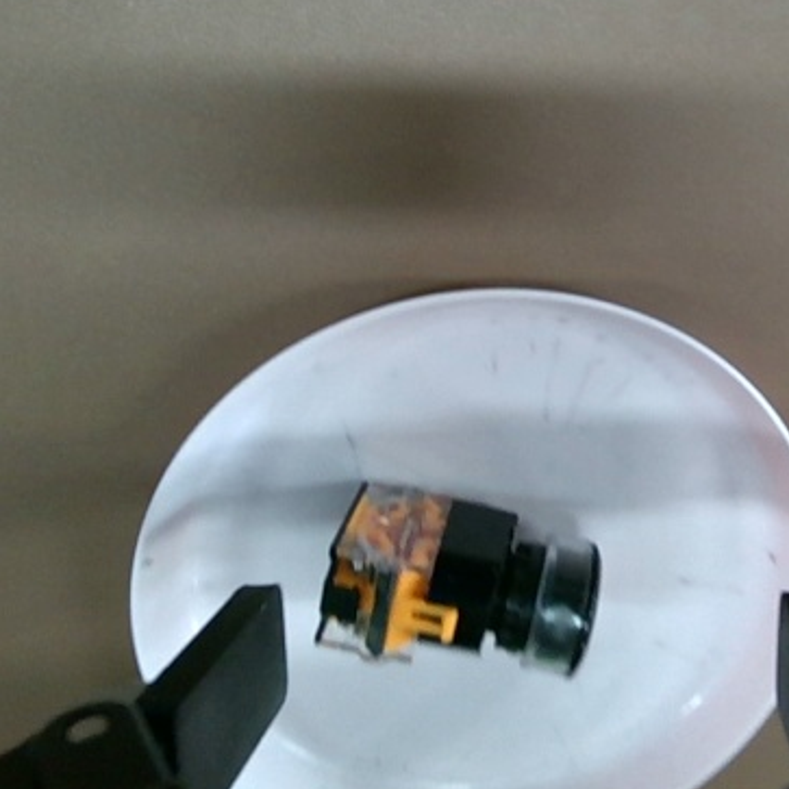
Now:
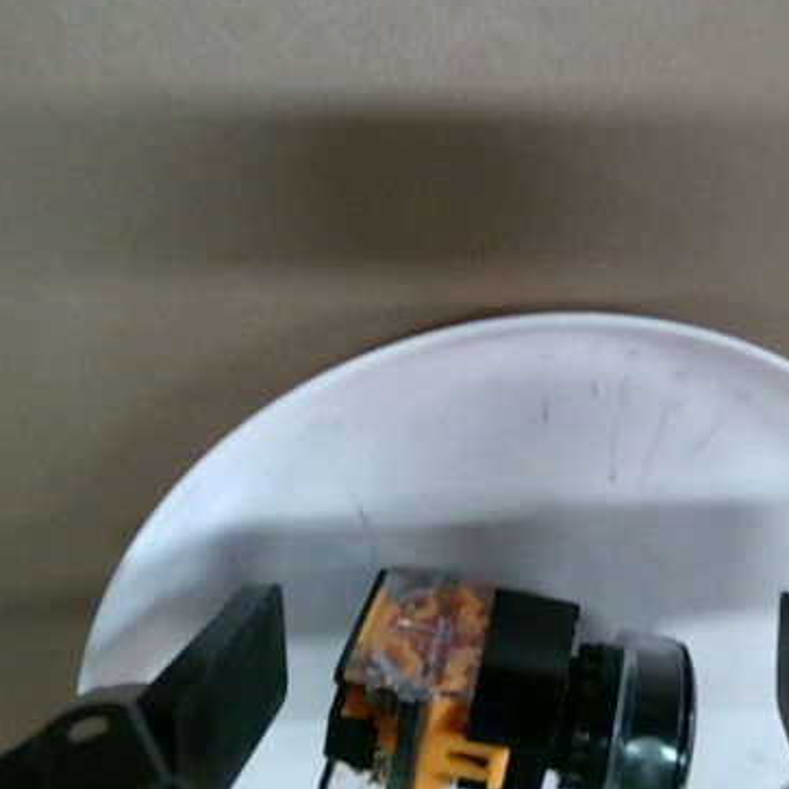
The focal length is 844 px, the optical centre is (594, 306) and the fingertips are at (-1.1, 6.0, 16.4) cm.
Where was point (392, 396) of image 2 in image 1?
[375, 348]
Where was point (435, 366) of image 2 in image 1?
[409, 326]
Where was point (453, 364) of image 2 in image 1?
[423, 324]
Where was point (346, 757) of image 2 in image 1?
[336, 614]
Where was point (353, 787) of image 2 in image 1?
[341, 637]
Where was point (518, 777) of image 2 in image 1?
[464, 632]
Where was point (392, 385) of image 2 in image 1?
[375, 340]
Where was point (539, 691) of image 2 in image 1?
[482, 570]
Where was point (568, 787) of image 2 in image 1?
[502, 644]
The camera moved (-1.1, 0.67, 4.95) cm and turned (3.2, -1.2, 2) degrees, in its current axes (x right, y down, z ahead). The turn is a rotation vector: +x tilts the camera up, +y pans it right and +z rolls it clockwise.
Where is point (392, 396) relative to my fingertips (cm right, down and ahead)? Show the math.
In image 1: (375, 348)
Lens distortion: small
With the camera's turn undone = (375, 348) rotated by (-3.2, 1.2, -2) degrees = (395, 402)
Shift in y = 402 - 396 = 6 px, too small to triangulate
Depth by eye ≈ 16.4 cm
Right of the camera = (x - centre x) · depth / focal length = (392 - 594) · 16.4 / 844 = -3.9 cm
Down from the camera = (y - centre y) · depth / focal length = (396 - 306) · 16.4 / 844 = 1.7 cm
From the fingertips = (right, down, depth) - fingertips = (-3.9, 1.7, 16.4) - (-1.1, 6.0, 16.4) = (-2.8, -4.3, 0.0) cm
Between the fingers? no
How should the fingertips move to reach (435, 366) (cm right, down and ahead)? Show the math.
In image 1: (409, 326)
Lens distortion: small
With the camera's turn undone = (409, 326) rotated by (-3.2, 1.2, -2) degrees = (429, 379)
Shift in y = 379 - 366 = 13 px
Pixels from centre = 379 - 306 = 73 px
Depth = (focal length · move down - pixels from centre · move ahead) / shift = (844 · 0.67 - 73 · 4.95) / 13 = (565.48 - 361.35) / 13 = 204.13 / 13 = 15.7 cm
Right of the camera = (x - centre x) · depth / focal length = (435 - 594) · 15.7 / 844 = -3.0 cm
Down from the camera = (y - centre y) · depth / focal length = (366 - 306) · 15.7 / 844 = 1.1 cm
From the fingertips = (right, down, depth) - fingertips = (-3.0, 1.1, 15.7) - (-1.1, 6.0, 16.4) = (-1.9, -4.9, -0.7) cm
Between the fingers? no
